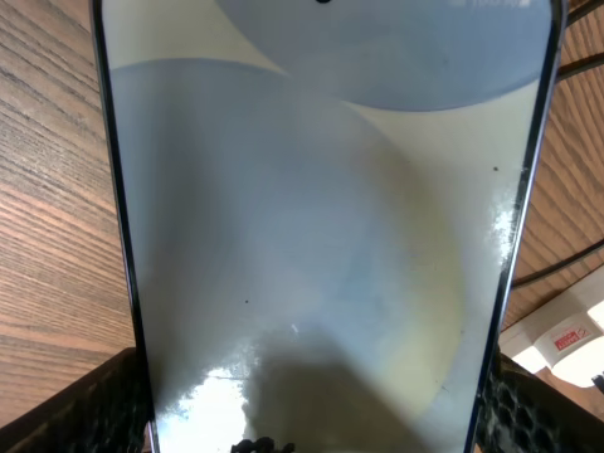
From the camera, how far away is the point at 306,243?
0.076 metres

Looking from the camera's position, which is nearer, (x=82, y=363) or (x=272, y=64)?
(x=272, y=64)

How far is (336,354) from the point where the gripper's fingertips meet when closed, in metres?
0.014

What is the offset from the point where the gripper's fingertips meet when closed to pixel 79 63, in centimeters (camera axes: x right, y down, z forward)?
(-8.4, -9.3, 5.6)

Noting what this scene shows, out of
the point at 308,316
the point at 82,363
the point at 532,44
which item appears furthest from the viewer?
the point at 82,363

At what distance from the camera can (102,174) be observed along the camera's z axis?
18.1 cm

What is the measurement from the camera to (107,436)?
77mm

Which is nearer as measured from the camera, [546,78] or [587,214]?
[546,78]

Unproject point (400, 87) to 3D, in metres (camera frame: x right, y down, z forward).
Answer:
(0.016, -0.022, 0.065)

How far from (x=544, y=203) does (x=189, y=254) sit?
9.80 inches

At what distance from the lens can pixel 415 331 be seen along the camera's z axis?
0.081 m

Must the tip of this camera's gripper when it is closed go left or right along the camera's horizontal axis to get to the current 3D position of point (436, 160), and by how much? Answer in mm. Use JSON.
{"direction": "right", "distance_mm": 19}

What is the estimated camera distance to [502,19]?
6.0cm

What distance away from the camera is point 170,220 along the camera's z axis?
77 mm

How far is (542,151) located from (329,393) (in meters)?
0.205

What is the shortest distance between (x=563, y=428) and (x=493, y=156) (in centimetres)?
4.4

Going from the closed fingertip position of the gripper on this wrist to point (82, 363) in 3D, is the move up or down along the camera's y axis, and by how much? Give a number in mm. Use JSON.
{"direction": "down", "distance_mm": 51}

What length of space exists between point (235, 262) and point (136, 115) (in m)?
0.031

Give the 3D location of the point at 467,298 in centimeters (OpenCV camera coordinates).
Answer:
(3.2, 1.4, 7.7)

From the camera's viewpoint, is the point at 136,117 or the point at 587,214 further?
the point at 587,214

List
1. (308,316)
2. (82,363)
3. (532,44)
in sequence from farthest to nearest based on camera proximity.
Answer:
(82,363) → (308,316) → (532,44)

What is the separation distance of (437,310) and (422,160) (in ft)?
0.098

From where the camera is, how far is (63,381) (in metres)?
0.268

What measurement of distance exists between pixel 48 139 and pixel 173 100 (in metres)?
0.126

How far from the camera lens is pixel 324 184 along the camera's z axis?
7.2 centimetres

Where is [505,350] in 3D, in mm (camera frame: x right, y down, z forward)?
(176, 107, 344)

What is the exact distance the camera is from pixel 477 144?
67 mm
